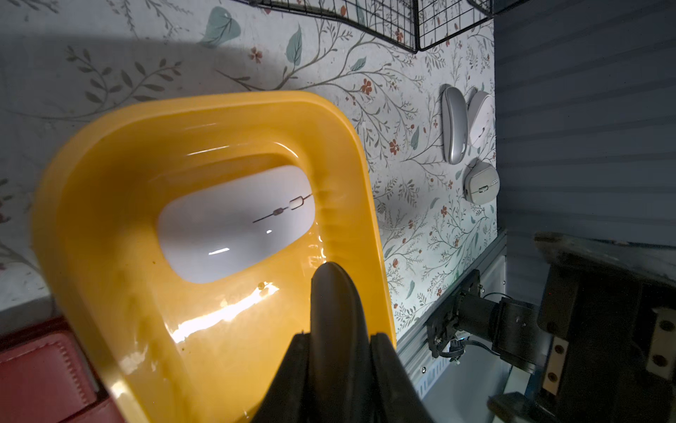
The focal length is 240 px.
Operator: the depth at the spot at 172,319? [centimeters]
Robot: 15.5 cm.
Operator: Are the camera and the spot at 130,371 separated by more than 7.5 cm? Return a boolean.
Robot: True
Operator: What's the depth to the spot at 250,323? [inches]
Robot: 7.4 in.
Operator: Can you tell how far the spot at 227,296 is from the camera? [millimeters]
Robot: 176 mm.
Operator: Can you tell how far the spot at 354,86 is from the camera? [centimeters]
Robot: 24.7 cm.
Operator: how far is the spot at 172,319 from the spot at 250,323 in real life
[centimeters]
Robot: 5.4 cm.
